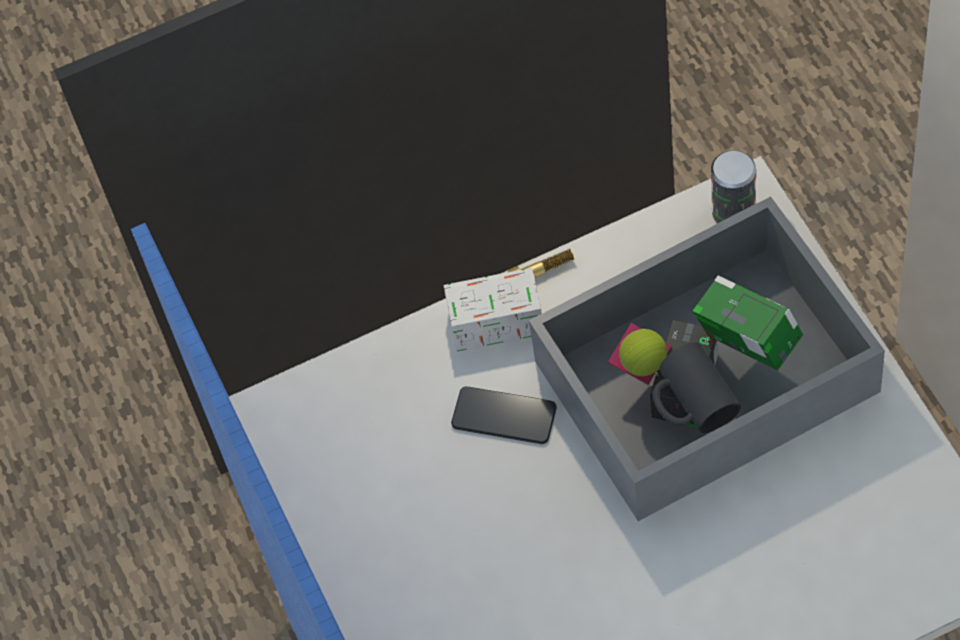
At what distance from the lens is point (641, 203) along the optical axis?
434.1 centimetres

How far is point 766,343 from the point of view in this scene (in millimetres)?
3356

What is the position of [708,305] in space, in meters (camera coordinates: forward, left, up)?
(3.418, -0.319, 0.020)

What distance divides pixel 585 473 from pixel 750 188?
1.599 ft

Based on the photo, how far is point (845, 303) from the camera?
343.7cm

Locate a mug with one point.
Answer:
(696, 389)

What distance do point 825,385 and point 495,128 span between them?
0.83 metres

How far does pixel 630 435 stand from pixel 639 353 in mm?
150

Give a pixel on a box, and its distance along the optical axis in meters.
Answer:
[748, 322], 3.378 meters

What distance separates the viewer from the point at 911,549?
3.37 m

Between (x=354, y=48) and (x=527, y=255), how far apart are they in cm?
78.5

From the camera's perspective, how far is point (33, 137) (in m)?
4.87

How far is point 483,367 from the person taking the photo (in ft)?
11.74

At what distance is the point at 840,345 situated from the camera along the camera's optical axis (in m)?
3.52

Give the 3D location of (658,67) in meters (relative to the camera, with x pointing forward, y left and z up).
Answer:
(4.025, -0.293, 0.415)

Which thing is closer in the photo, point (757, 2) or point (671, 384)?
point (671, 384)

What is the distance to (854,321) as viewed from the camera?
3421 mm

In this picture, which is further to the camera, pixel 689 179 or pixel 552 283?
pixel 689 179

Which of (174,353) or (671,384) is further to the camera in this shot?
(174,353)
